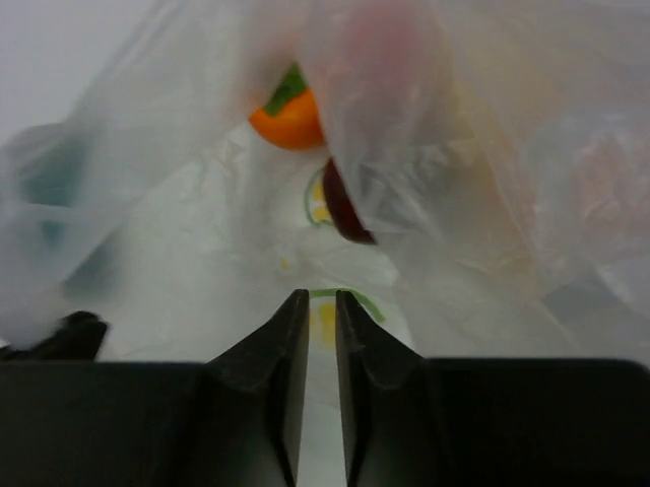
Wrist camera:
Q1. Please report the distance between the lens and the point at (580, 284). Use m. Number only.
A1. 0.241

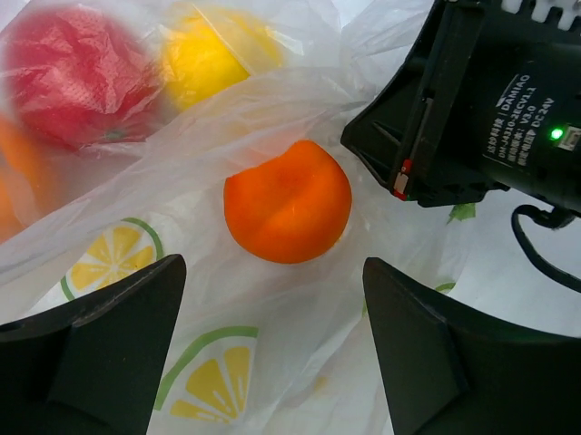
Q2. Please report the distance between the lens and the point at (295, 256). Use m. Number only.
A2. 0.223

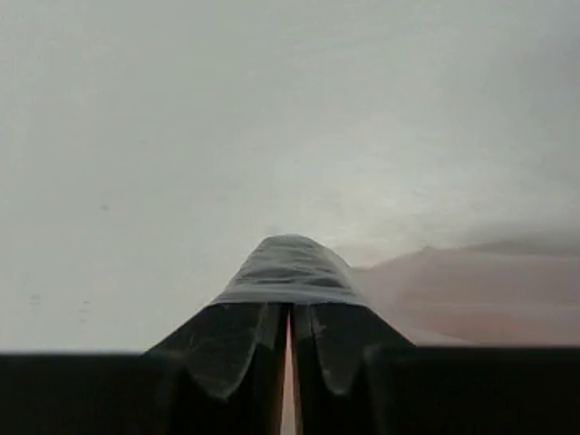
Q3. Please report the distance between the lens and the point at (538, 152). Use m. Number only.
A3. 0.219

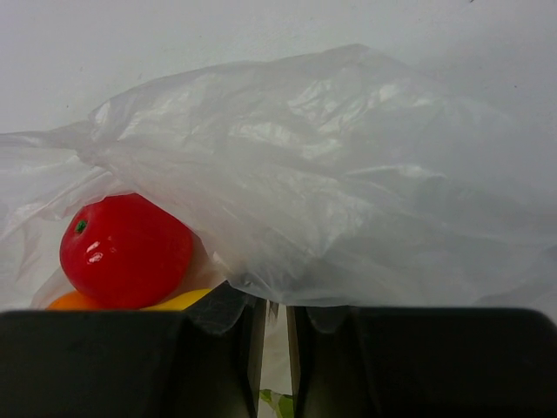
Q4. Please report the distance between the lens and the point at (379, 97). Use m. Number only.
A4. 0.201

